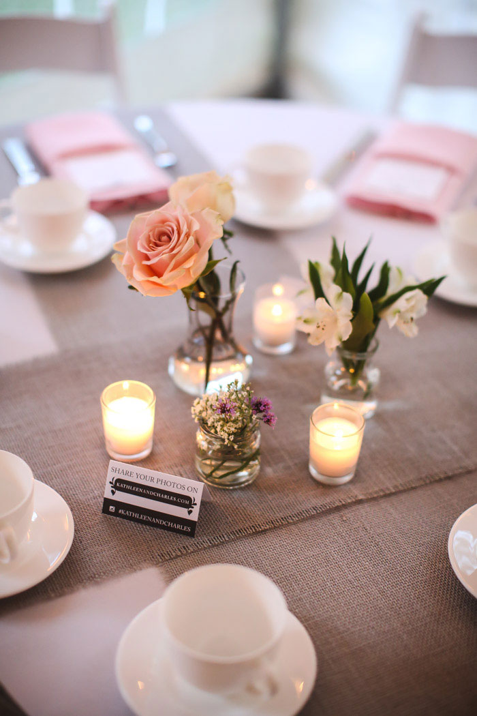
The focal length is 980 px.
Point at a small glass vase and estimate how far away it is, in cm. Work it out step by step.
Pixel: (211, 341)
Edge pixels: (199, 395), (227, 265)
Size in pixels = √((227 - 199)² + (395 - 265)²) = 133 px
Actual size ≈ 14.5 cm
Depth = focal length · actual size / size in pixels = 980 · 14.5 / 133 = 106.8 cm
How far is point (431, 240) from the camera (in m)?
1.358
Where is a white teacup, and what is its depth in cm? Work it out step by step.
Pixel: (224, 629)
Edge pixels: (199, 567), (252, 693)
Size in pixels = √((252 - 199)² + (693 - 567)²) = 137 px
Actual size ≈ 11.0 cm
Depth = focal length · actual size / size in pixels = 980 · 11.0 / 137 = 78.7 cm
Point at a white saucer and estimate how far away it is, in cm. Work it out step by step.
Pixel: (292, 215)
Edge pixels: (234, 214), (336, 206)
Size in pixels = √((336 - 234)² + (214 - 206)²) = 102 px
Actual size ≈ 14.5 cm
Depth = focal length · actual size / size in pixels = 980 · 14.5 / 102 = 139.3 cm
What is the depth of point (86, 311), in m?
1.199
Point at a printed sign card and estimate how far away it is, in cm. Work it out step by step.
Pixel: (154, 498)
Edge pixels: (106, 485), (198, 510)
Size in pixels = √((198 - 106)² + (510 - 485)²) = 95 px
Actual size ≈ 8.9 cm
Depth = focal length · actual size / size in pixels = 980 · 8.9 / 95 = 91.8 cm
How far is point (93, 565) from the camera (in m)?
0.888
